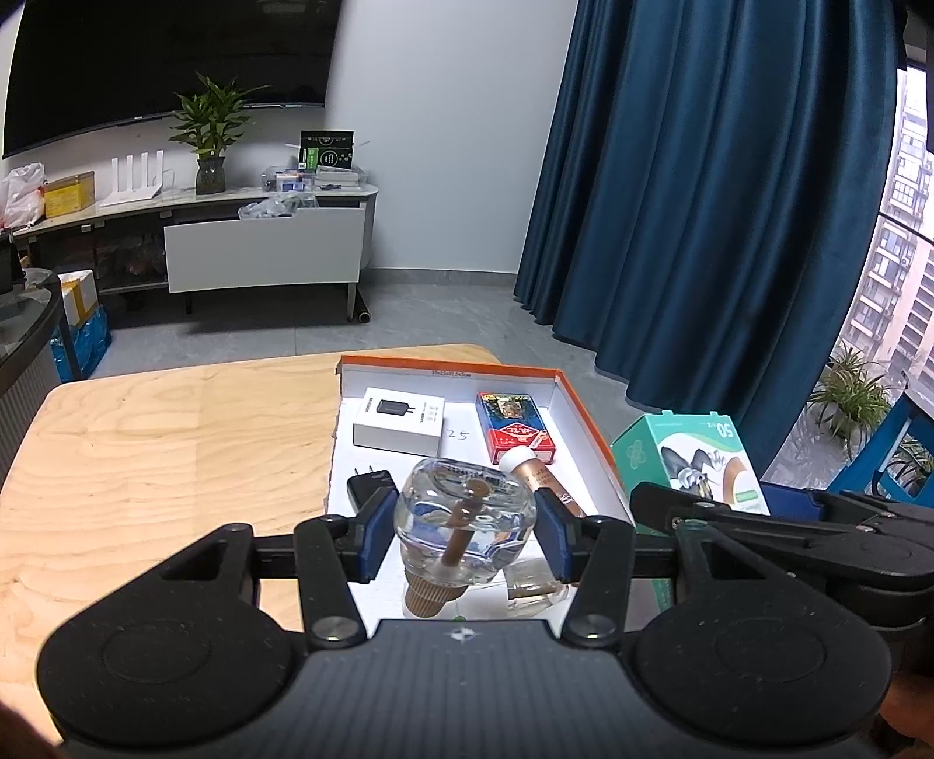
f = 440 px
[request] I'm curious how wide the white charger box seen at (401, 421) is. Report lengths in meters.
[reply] 0.076 meters.
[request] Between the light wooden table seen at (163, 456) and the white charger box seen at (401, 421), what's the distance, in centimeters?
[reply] 22.4 centimeters.
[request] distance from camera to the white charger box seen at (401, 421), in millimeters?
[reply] 374 millimeters.
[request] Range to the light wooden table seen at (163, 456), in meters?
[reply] 0.319 meters.
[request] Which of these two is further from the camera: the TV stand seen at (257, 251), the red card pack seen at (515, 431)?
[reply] The TV stand.
